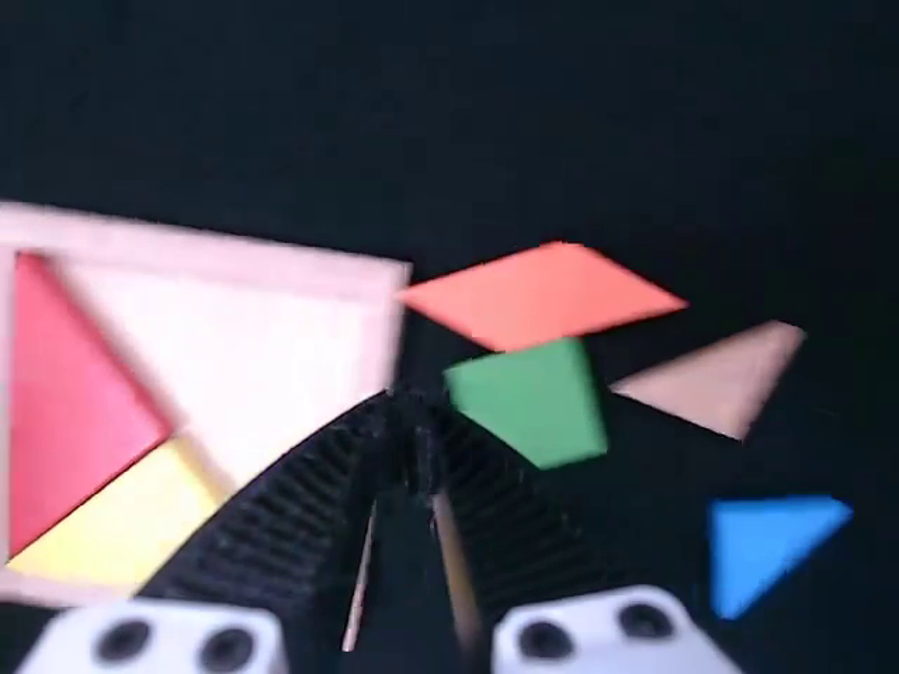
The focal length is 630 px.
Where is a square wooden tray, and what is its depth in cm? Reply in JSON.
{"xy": [212, 242], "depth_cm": 18.1}
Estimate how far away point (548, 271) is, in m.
0.178
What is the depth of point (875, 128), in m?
0.168
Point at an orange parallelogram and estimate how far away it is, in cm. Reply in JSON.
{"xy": [541, 292], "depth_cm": 17.9}
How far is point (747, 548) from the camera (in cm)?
18.3
